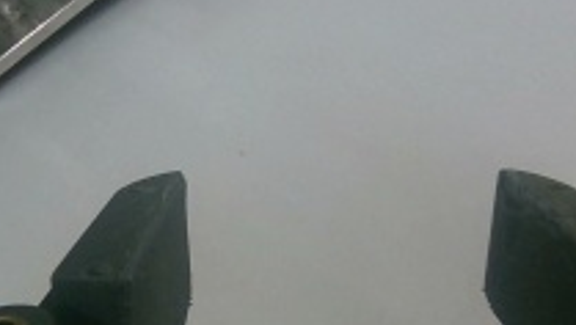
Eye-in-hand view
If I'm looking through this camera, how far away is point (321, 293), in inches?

8

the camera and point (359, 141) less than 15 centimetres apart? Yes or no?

no

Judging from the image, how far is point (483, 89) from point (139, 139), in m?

0.14

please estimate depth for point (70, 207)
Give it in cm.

22

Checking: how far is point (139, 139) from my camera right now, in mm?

237

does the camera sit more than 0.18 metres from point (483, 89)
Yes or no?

yes

